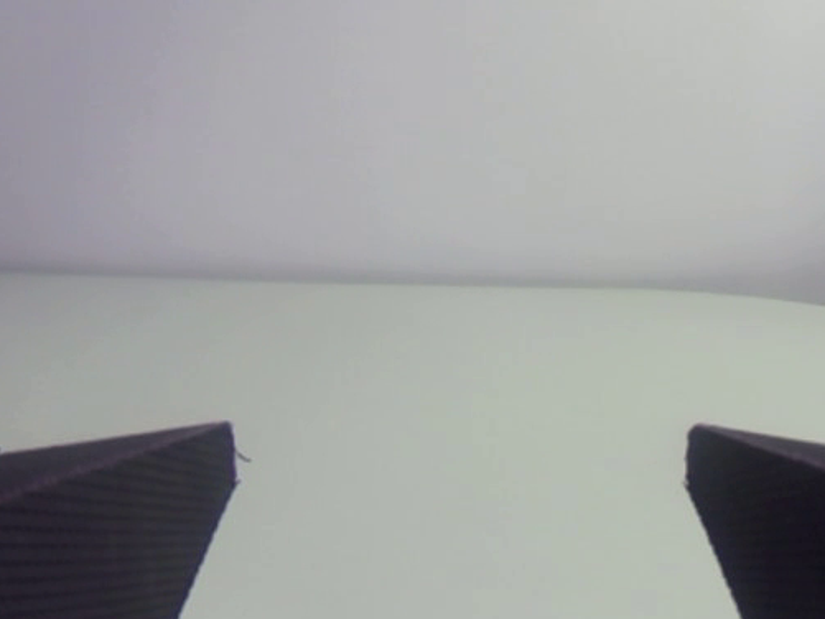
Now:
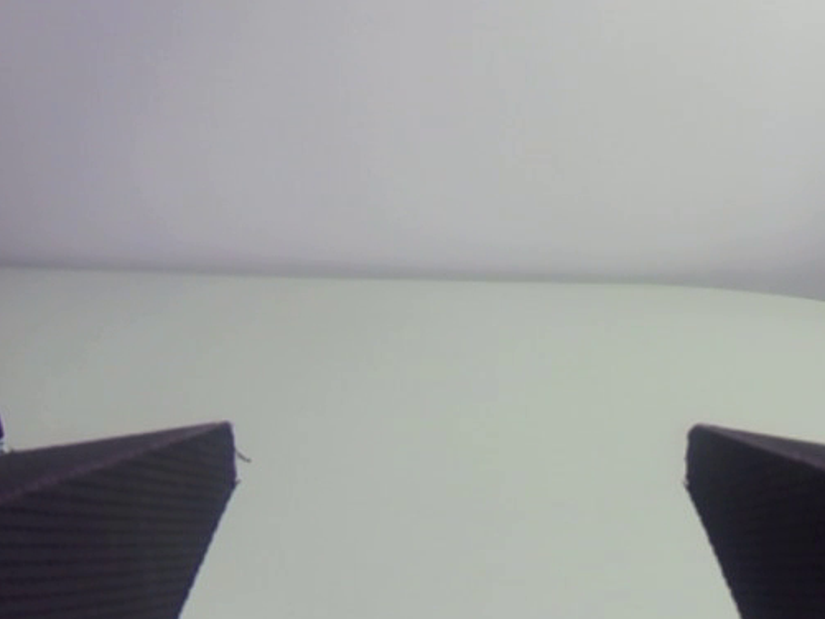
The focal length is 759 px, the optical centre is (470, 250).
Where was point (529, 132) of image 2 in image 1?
[525, 136]
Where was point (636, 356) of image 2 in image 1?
[632, 359]
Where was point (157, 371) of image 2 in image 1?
[153, 374]
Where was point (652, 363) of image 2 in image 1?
[648, 366]
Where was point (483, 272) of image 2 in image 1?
[478, 276]
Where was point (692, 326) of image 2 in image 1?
[688, 330]
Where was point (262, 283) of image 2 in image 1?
[258, 287]
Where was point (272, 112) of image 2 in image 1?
[268, 116]
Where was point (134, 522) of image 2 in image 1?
on the gripper
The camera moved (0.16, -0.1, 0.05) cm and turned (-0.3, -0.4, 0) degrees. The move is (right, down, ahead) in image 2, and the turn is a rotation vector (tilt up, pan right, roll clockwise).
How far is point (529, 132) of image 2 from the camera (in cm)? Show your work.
Match in image 1: (525, 136)
Lens distortion: small
With the camera's turn undone = (525, 136) rotated by (0.3, 0.4, 0) degrees = (530, 132)
Shift in x = 530 - 529 = 1 px, too small to triangulate
Depth: about 76.4 cm
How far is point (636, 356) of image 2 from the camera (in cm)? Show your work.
Match in image 1: (632, 359)
Lens distortion: small
With the camera's turn undone = (632, 359) rotated by (0.3, 0.4, 0) degrees = (637, 355)
Shift in x = 637 - 636 = 1 px, too small to triangulate
Depth: about 60.1 cm
